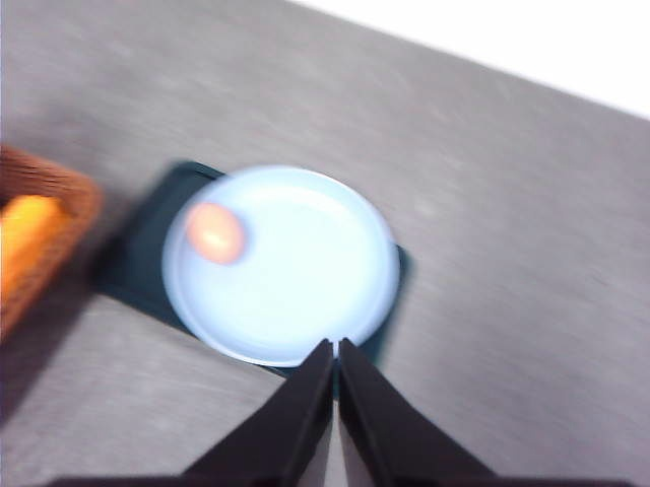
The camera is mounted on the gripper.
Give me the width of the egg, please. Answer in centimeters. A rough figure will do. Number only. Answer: 5
